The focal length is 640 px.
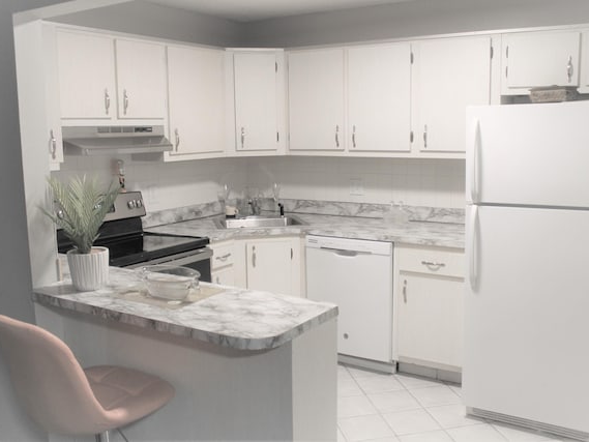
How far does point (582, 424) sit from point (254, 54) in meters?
3.09

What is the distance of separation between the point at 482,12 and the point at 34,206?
3052mm

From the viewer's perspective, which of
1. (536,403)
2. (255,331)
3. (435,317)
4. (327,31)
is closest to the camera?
(255,331)

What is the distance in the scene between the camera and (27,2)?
7.98 feet

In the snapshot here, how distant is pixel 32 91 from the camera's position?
2.54m

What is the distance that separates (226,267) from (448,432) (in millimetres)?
1711

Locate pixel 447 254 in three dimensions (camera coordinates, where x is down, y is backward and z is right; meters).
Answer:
(0.20, -3.83, 0.92)

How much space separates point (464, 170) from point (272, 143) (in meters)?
1.36

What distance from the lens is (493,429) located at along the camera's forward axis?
342 centimetres

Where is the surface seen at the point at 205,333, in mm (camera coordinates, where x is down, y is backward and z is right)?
(358, -2024, -283)

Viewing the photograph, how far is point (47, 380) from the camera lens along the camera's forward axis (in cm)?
203

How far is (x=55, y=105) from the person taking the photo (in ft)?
10.9

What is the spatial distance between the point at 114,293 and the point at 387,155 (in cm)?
236

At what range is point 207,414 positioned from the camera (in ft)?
7.53

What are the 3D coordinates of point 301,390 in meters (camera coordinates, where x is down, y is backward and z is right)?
(0.56, -2.09, 0.02)

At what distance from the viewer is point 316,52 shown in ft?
14.5

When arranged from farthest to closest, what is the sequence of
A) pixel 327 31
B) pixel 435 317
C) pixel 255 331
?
pixel 327 31 > pixel 435 317 > pixel 255 331

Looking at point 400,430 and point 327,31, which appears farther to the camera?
point 327,31

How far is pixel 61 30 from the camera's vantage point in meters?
3.35

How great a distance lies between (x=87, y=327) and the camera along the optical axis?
2.61 metres

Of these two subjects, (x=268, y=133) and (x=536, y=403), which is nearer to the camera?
(x=536, y=403)

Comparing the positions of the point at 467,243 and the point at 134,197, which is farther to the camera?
the point at 134,197

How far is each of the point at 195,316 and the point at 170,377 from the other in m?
0.34
